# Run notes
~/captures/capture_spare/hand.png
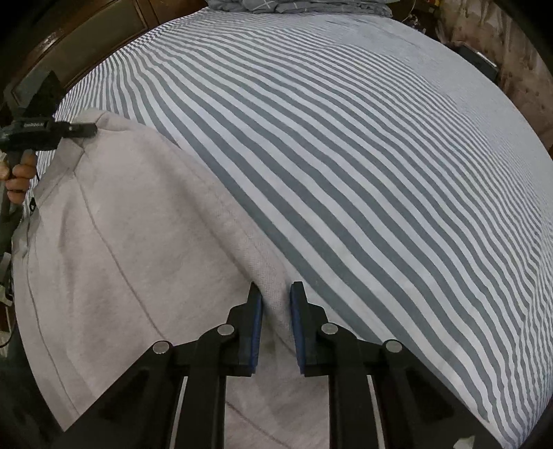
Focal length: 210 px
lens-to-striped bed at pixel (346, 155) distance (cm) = 16.9
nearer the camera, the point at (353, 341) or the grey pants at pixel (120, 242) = point at (353, 341)
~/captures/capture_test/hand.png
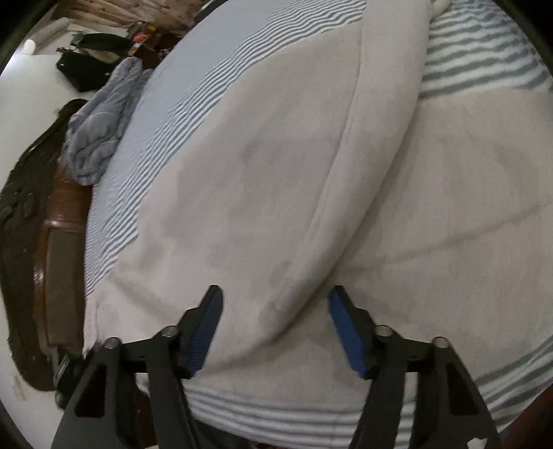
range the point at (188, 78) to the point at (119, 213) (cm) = 34.8
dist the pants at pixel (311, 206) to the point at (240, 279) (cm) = 7.5
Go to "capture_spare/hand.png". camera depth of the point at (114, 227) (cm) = 15.6
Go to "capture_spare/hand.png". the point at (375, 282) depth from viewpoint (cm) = 13.2
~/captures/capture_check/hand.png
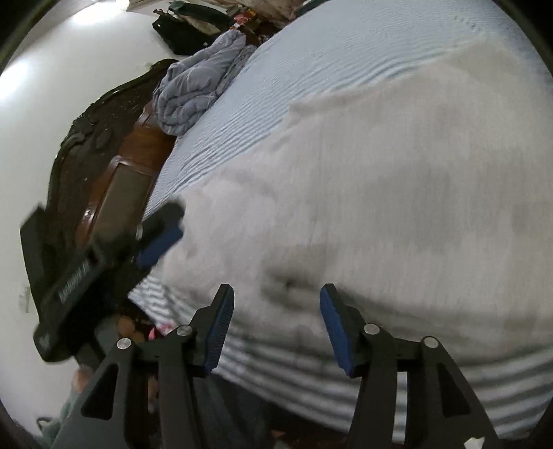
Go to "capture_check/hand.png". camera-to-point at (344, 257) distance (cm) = 14.1
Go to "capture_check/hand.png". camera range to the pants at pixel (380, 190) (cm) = 13.5
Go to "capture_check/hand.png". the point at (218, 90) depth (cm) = 83.7
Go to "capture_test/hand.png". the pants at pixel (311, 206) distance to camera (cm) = 13.1
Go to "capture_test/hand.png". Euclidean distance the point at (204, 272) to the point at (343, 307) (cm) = 12.8
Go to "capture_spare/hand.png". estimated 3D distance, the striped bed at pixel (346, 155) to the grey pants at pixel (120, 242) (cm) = 21.2
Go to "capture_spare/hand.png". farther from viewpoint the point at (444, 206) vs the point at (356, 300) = point at (444, 206)
